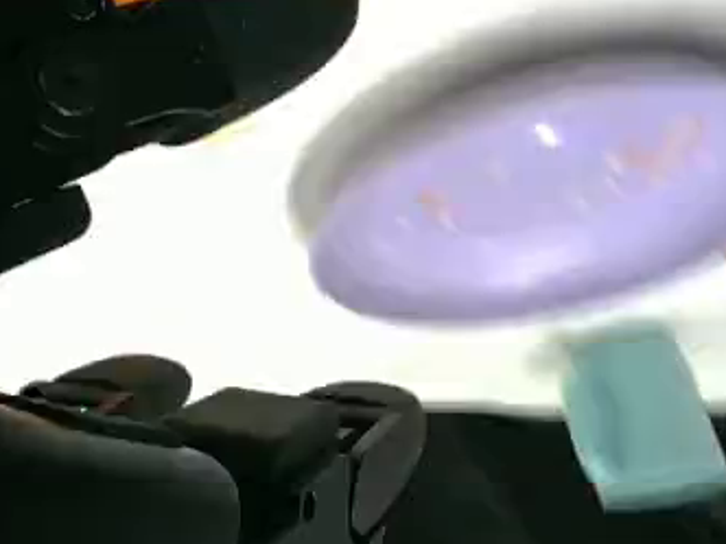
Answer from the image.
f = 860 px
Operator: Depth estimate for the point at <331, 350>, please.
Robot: Looks like 517 mm.
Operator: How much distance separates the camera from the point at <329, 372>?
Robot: That's 551 mm.
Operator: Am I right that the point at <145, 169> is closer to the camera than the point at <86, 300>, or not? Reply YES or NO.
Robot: YES
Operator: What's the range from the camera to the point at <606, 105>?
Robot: The point at <606, 105> sits about 323 mm away.
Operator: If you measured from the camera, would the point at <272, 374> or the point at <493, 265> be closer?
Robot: The point at <493, 265>, it seems.
